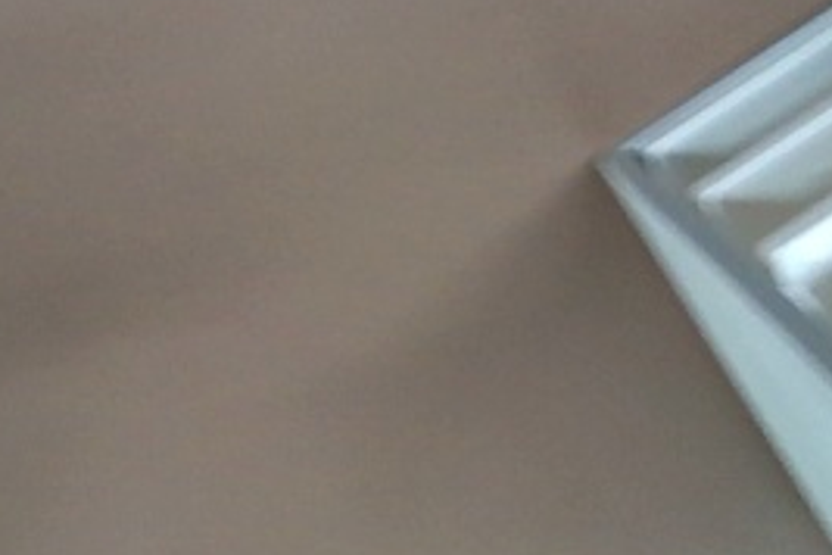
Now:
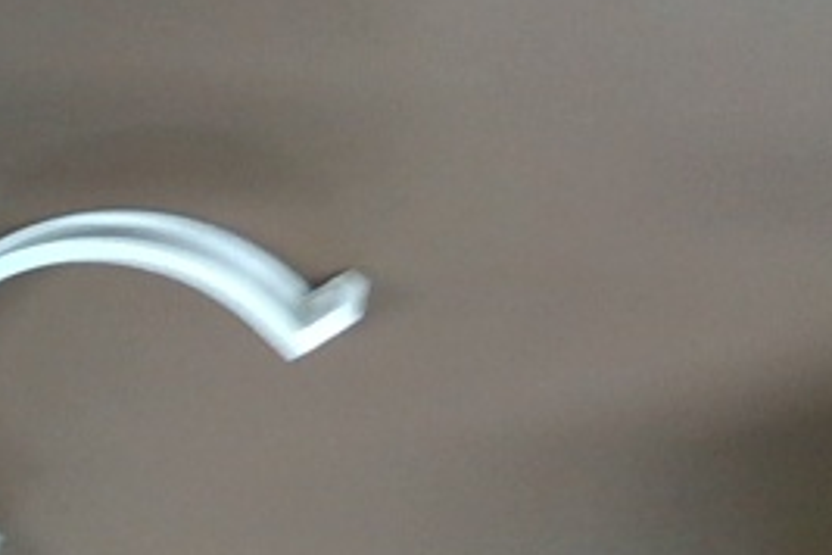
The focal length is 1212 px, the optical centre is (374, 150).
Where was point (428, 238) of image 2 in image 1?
out of view
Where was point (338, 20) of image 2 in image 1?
out of view
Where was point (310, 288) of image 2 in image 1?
out of view
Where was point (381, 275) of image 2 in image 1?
out of view
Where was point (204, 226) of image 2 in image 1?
out of view
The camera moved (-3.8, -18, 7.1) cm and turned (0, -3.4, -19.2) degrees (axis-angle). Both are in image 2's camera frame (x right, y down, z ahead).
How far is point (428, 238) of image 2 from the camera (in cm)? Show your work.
In image 1: out of view, so can't triangulate
Estimated depth ≈ 41.0 cm
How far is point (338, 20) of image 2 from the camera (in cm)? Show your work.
In image 1: out of view, so can't triangulate
Estimated depth ≈ 38.3 cm
